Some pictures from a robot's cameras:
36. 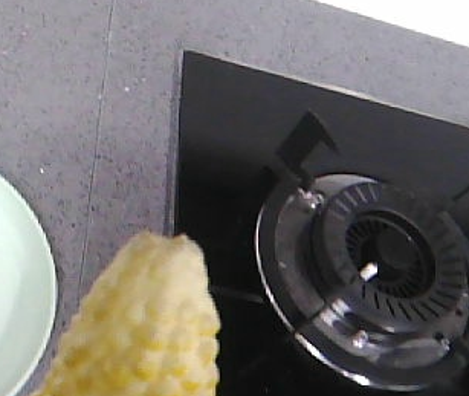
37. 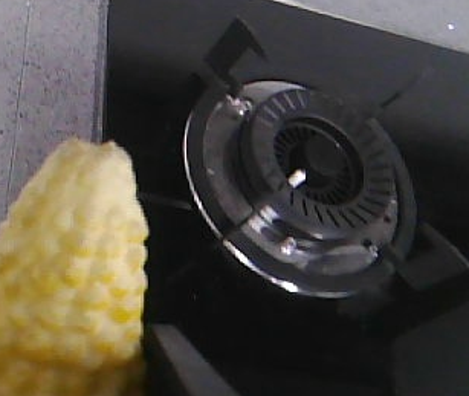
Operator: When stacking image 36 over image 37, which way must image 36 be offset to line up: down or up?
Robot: Up.
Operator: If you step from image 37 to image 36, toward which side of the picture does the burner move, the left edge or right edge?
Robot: Right edge.
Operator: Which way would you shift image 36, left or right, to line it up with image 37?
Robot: Left.
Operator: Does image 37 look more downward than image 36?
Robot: Yes.
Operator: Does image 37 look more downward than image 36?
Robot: Yes.
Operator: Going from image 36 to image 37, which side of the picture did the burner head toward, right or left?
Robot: Left.
